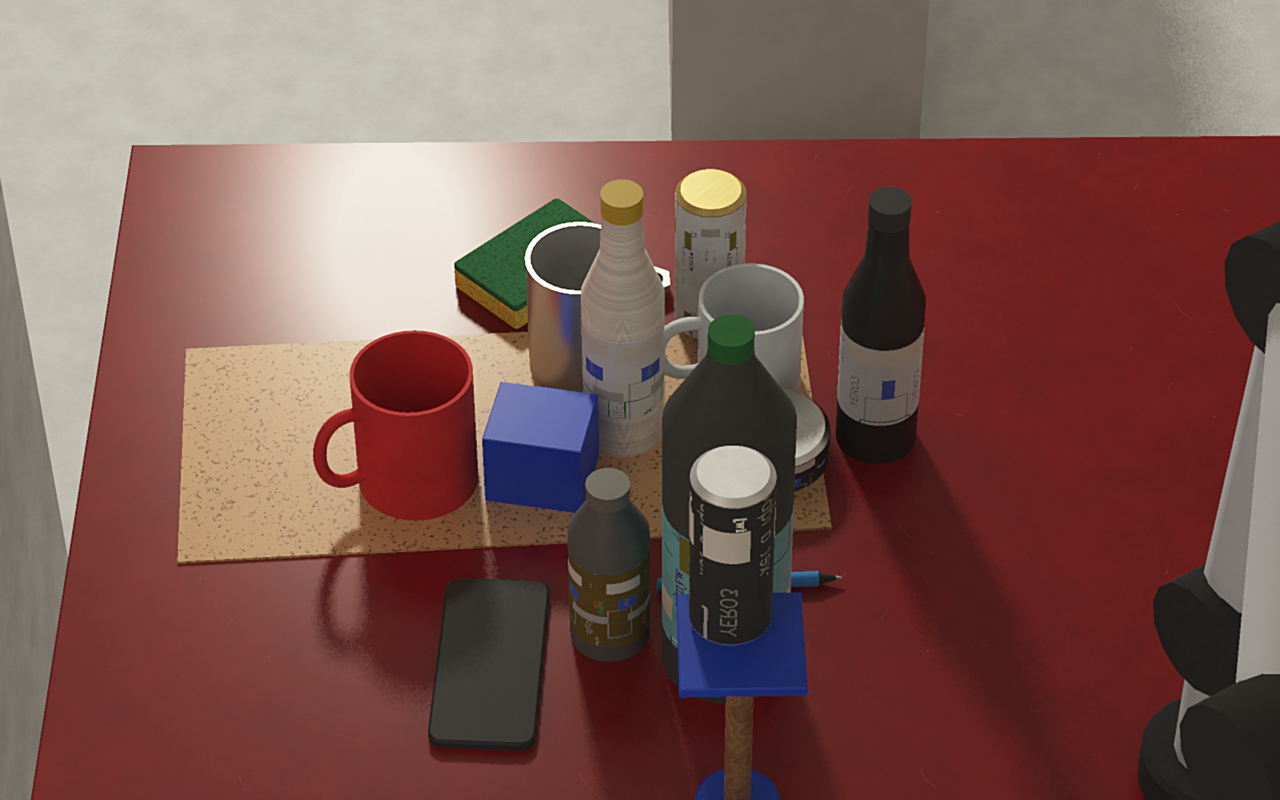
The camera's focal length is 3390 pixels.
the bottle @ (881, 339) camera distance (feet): 7.9
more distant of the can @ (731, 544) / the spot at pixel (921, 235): spot at pixel (921, 235)
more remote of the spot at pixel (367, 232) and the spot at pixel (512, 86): spot at pixel (512, 86)
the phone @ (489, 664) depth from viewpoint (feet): 7.7
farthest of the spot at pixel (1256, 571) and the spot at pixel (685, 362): spot at pixel (685, 362)
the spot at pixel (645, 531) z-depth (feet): 7.6
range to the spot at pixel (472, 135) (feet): 13.4
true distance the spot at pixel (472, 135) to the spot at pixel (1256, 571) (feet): 7.7
